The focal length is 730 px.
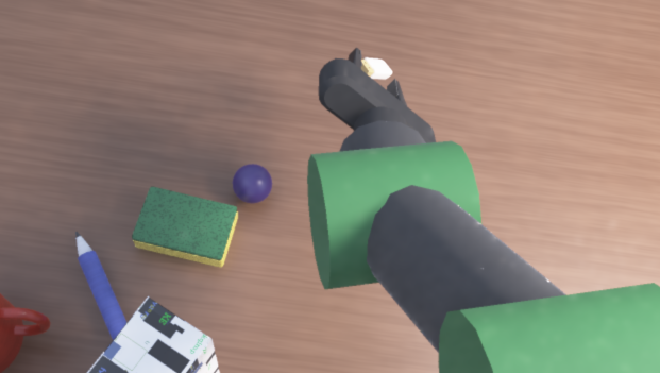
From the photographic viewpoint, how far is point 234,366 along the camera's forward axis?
2.409 ft

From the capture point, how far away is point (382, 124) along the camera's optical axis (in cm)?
56.3

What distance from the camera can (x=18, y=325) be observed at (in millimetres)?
706

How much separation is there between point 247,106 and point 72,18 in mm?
238

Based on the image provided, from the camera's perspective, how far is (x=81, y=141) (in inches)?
32.42

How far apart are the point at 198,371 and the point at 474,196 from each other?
0.917 feet

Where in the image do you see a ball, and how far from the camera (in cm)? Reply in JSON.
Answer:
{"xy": [252, 183], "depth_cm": 77.6}

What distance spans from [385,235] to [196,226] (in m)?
0.343

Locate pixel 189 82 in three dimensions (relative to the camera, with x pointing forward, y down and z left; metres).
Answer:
(0.869, -0.122, 0.164)

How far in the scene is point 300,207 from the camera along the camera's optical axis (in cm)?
81.4

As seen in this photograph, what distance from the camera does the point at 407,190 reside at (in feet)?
1.596

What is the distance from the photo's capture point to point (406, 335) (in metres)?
0.763

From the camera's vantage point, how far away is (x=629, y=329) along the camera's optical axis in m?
0.335

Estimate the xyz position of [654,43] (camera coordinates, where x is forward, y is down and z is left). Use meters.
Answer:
(0.963, -0.192, -0.433)

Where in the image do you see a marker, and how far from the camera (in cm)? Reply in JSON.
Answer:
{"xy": [100, 287], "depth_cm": 73.7}

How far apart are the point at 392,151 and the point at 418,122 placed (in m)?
0.141

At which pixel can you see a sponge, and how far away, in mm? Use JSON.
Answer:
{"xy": [185, 226], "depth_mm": 763}
